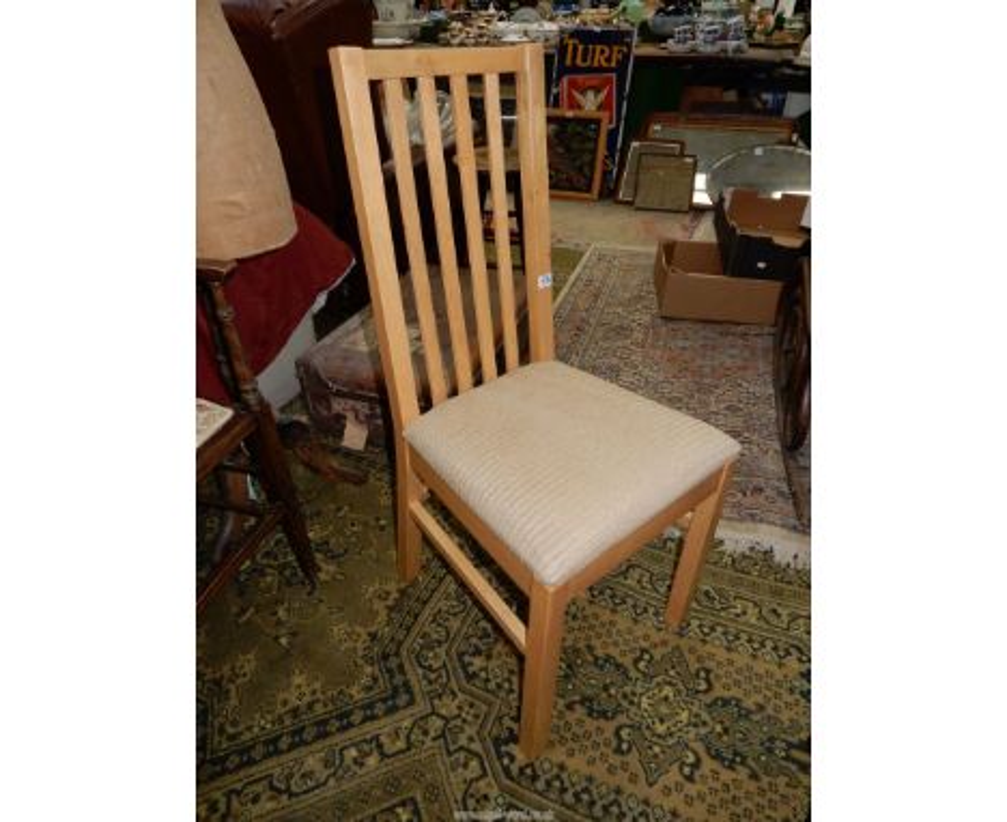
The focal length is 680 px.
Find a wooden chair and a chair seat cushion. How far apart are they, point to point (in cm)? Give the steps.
Wooden chair: at (511, 414), depth ≈ 109.2 cm
Chair seat cushion: at (564, 461), depth ≈ 99.1 cm
Difference in the image plane ≈ 10.3 cm
Depth difference = 109.2 - 99.1 = 10.1 cm
Distance = √(difference in the image plane² + depth difference²) = √(10.3² + 10.1²) = 14.4 cm
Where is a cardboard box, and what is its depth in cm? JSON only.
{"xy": [708, 287], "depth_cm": 228.0}
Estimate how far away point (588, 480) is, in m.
0.96
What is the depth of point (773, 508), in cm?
158.9
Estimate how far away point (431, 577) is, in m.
1.42
